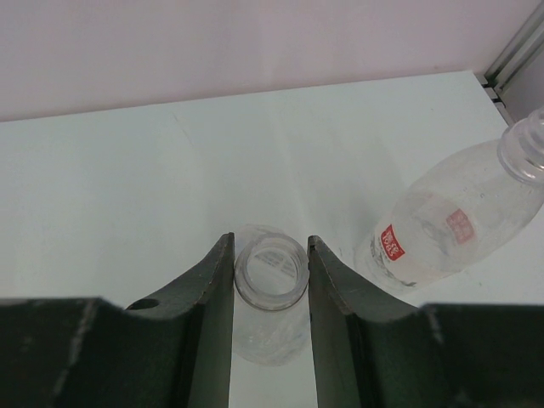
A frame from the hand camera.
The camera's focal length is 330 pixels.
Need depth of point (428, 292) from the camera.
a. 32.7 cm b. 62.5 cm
a

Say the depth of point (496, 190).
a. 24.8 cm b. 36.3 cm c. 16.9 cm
c

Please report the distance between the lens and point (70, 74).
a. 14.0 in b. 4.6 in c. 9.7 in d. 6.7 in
a

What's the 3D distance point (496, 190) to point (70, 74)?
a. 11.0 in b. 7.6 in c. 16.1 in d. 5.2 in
c

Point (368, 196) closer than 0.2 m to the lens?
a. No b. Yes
a

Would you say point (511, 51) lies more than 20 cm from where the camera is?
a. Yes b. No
a

